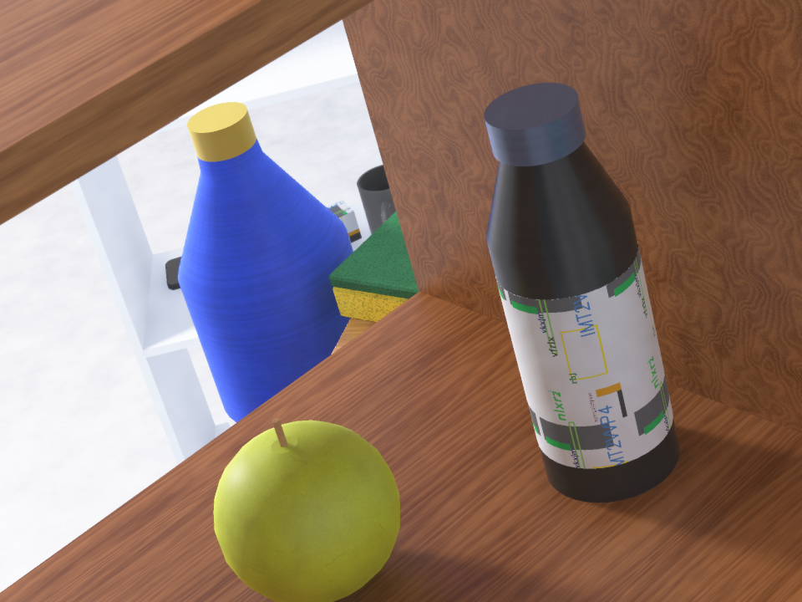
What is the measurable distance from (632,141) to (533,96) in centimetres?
5.4

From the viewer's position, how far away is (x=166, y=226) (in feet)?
10.658

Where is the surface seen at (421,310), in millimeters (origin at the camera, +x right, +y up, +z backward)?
(8, -4, -771)

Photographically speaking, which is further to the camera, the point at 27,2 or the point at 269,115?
the point at 269,115

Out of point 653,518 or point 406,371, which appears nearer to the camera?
point 653,518

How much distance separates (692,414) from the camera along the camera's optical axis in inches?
26.34

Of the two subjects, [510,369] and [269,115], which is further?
[269,115]

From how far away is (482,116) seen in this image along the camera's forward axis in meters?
0.686

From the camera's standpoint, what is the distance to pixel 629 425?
0.624 meters

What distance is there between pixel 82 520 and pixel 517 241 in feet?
6.776

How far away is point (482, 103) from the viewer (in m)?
0.681

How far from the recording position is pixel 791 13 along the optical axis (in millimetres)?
546

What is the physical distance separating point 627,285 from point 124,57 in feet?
0.890

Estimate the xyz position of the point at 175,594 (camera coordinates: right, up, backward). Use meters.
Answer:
(-0.079, -0.102, -0.654)

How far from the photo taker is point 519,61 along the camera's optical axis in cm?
65.2

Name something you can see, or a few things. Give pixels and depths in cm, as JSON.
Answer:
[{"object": "bottle", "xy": [576, 302], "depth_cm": 59.6}]

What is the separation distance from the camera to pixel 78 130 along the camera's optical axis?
1.159 feet

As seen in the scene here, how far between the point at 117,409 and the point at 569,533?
87.24 inches
